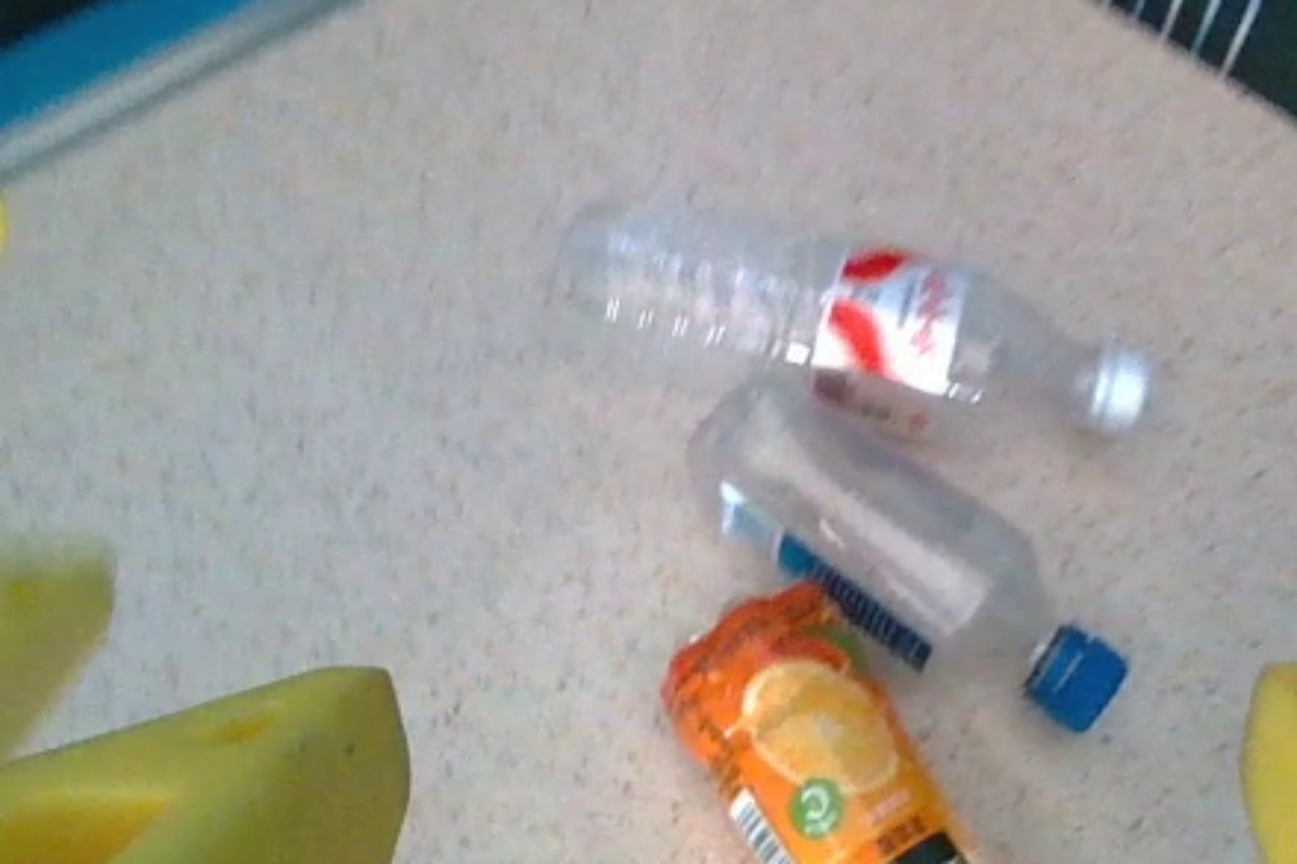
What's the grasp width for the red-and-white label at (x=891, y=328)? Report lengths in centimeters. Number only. 4.8
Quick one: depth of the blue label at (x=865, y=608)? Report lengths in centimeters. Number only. 37.9
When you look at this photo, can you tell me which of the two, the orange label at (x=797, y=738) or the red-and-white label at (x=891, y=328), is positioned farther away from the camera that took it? red-and-white label
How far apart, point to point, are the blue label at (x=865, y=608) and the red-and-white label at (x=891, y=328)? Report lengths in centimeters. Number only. 9.9
